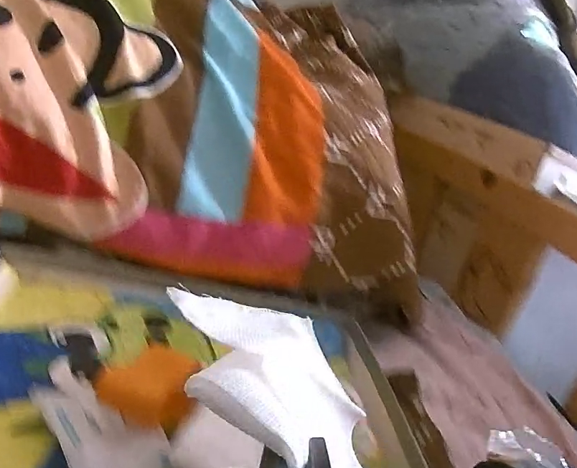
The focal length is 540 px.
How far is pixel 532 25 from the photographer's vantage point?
0.975m

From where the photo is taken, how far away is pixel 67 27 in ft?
1.608

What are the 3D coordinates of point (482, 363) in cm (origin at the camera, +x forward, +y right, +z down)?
(58.3, 22.6, 14.5)

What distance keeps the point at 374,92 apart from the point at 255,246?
359 mm

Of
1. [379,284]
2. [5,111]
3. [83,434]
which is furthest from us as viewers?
[379,284]

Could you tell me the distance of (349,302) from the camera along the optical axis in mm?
554

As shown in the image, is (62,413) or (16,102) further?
(16,102)

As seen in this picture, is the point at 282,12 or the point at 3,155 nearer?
the point at 3,155

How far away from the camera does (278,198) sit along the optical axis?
520 mm

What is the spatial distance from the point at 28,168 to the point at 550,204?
23.41 inches

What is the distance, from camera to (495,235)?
0.723m

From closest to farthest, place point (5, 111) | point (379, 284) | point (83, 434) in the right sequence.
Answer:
point (83, 434)
point (5, 111)
point (379, 284)

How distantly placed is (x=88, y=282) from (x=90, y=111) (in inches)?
6.24

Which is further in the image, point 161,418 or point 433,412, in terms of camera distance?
point 433,412

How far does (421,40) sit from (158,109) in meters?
0.664

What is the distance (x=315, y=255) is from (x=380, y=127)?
0.199 metres

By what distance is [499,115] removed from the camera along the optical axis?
3.056 ft

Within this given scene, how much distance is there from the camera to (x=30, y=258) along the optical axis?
445mm

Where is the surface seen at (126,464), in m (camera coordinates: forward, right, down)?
(0.284, -0.096, 0.132)

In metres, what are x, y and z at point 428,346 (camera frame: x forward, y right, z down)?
(0.585, 0.159, 0.125)

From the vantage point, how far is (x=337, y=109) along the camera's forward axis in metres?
0.593

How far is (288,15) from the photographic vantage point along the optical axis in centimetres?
89.9

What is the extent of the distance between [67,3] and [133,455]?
46.3 centimetres
